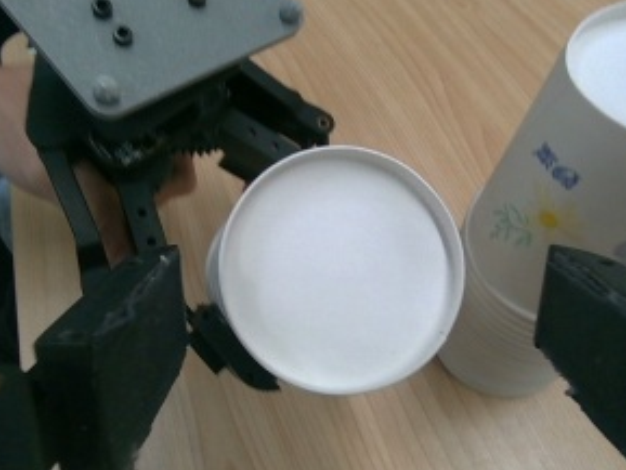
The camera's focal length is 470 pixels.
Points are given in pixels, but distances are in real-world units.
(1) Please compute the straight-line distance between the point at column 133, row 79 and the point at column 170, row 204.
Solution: 8.9 inches.
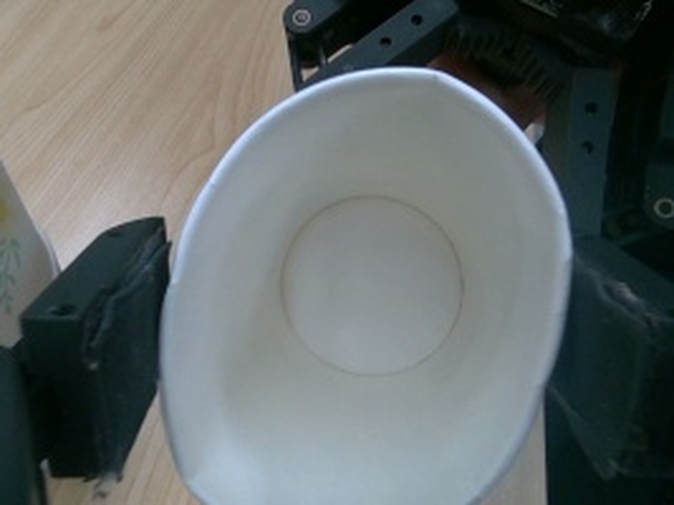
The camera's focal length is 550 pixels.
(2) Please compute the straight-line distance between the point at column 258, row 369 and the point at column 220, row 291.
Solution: 0.7 inches.
